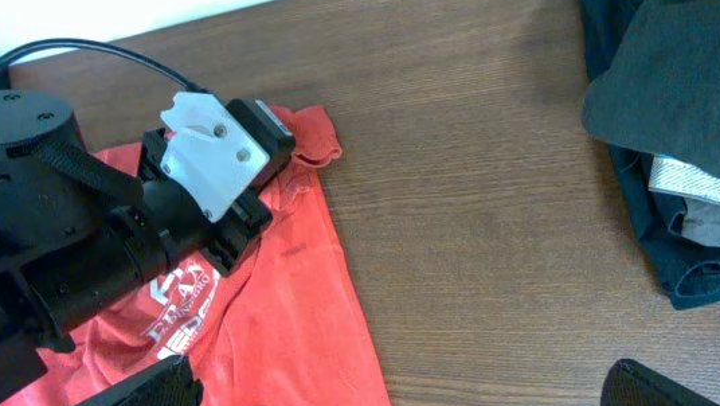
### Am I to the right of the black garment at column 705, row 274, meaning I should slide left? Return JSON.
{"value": false}

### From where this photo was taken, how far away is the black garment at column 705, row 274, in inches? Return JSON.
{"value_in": 11.3}

